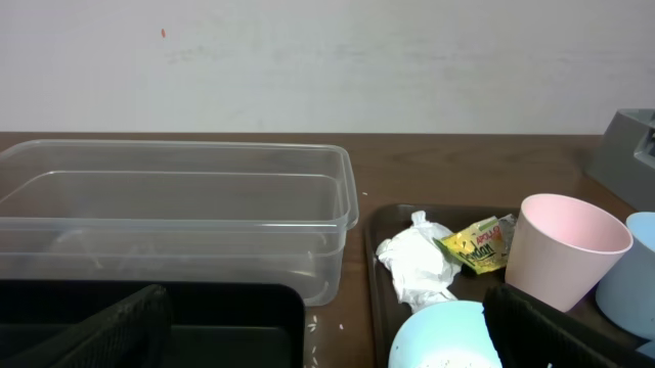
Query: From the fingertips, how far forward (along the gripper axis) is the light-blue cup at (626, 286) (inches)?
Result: Close to 5.0 in.
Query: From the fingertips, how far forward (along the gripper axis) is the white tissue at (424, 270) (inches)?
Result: Close to 6.7 in.
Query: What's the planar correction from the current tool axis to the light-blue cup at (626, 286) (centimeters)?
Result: It's 23.4 cm right and 11.4 cm down.
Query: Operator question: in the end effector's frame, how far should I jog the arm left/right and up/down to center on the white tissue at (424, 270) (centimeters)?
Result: You'd move 8.8 cm right and 13.5 cm down.
